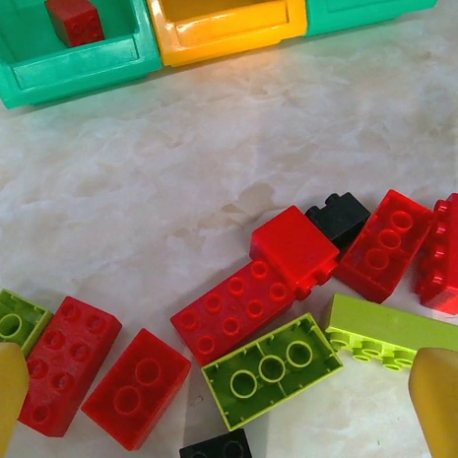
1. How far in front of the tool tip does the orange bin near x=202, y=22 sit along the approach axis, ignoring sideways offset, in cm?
26.4 cm
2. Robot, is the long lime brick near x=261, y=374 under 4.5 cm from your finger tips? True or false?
false
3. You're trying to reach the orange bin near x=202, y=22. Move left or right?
left
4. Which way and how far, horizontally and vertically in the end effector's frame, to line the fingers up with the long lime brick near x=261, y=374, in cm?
right by 2.2 cm, down by 7.8 cm
